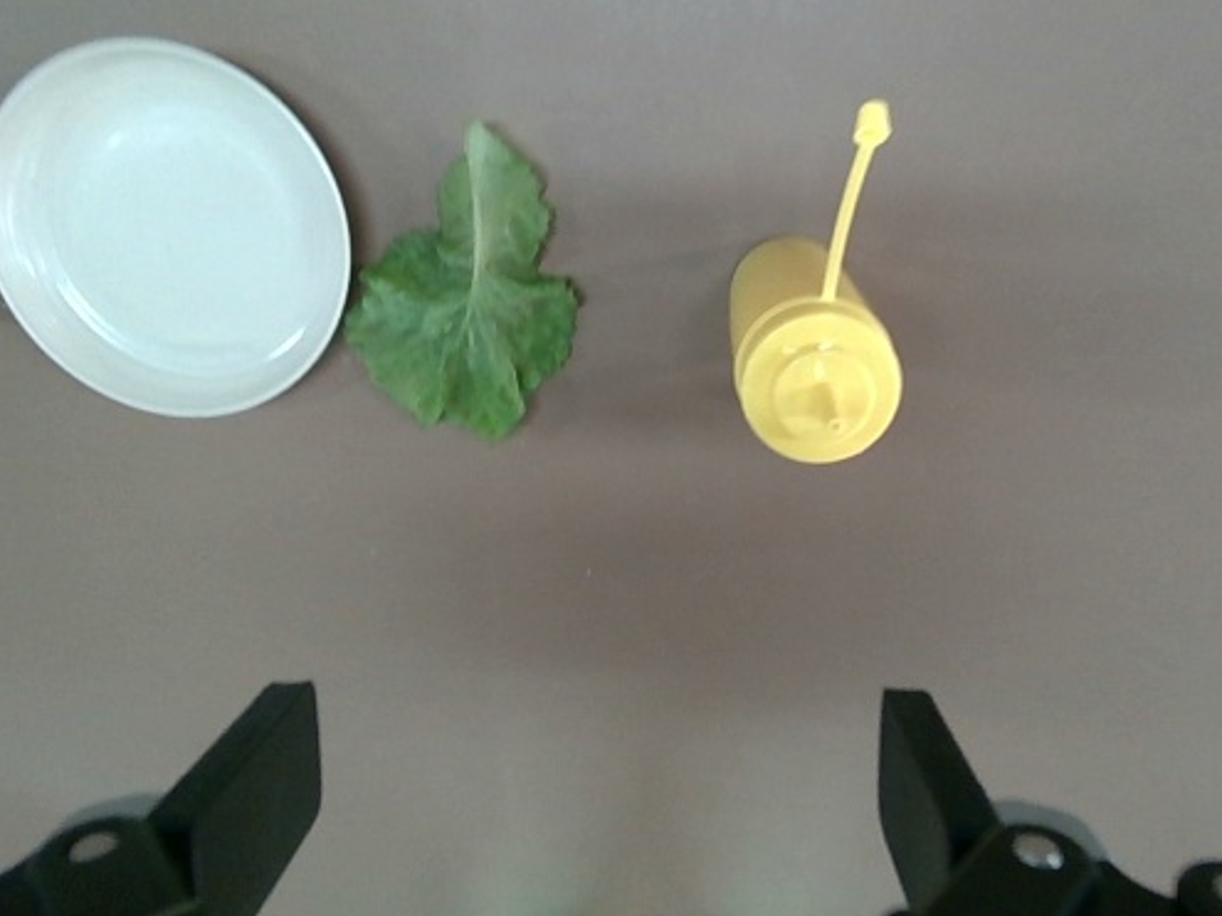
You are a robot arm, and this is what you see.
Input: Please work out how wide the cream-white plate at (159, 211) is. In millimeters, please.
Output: Roughly 202 millimeters
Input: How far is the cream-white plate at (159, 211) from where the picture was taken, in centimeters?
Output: Roughly 51.7 centimeters
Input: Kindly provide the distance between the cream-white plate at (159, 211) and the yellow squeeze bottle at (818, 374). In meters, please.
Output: Roughly 0.380 meters
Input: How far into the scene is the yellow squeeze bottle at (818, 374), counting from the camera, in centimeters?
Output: Roughly 36.0 centimeters
